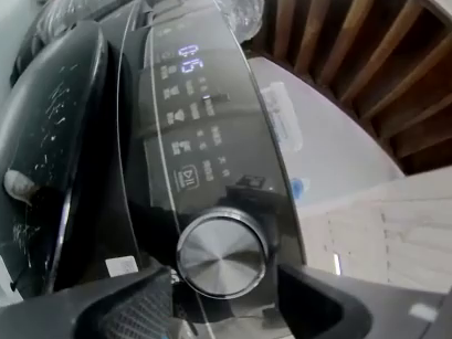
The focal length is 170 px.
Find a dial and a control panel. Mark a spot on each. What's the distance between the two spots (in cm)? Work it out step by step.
Dial: at (222, 253), depth: about 10.9 cm
Control panel: at (201, 145), depth: about 13.1 cm
Offset across the image: about 8.1 cm
Depth offset = 13.1 - 10.9 = 2.2 cm
Distance = sqrt(offset across the image^2 + depth offset^2) = sqrt(8.1^2 + 2.2^2) = 8.4 cm
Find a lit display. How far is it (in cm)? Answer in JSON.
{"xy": [189, 59], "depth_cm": 14.0}
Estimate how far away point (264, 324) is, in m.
0.120
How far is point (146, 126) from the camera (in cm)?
13.6
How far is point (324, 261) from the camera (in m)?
3.513
